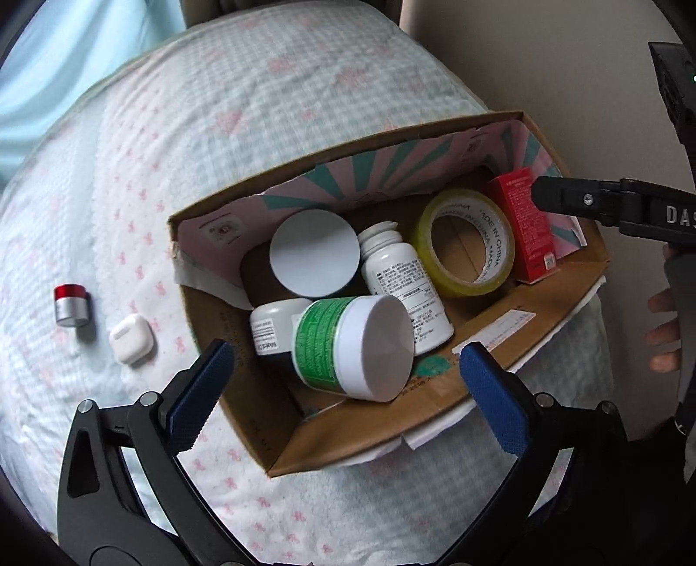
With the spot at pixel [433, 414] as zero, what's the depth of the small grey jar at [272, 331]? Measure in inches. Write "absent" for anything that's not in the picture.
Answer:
1.9
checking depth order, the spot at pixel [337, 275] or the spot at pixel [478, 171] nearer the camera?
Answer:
spot at pixel [337, 275]
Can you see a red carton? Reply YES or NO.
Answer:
YES.
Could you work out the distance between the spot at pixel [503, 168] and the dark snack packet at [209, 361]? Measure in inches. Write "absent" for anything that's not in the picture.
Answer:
absent
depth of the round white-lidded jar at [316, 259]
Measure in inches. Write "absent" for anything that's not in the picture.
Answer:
7.8
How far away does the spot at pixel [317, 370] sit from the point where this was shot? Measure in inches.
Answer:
6.0
